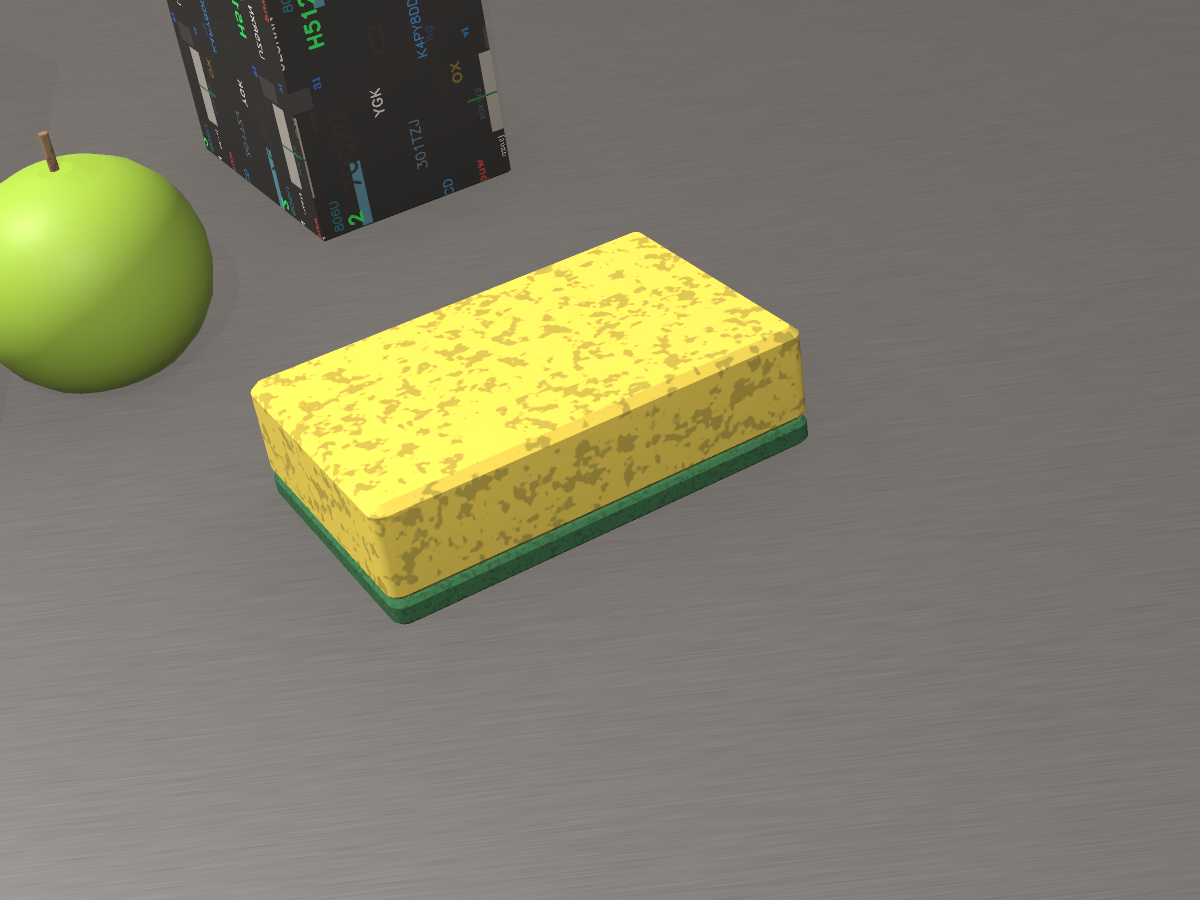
From where the picture was taken, the sponge located at [528, 420] is about 40.5 centimeters away.
Going straight from the sponge located at [528, 420] to the spot at [1129, 604] covers 13.0 centimeters.
The spot at [454, 149] is at a depth of 57.4 centimeters.
The estimated depth of the spot at [764, 434] from the camera is 43.3 centimeters.
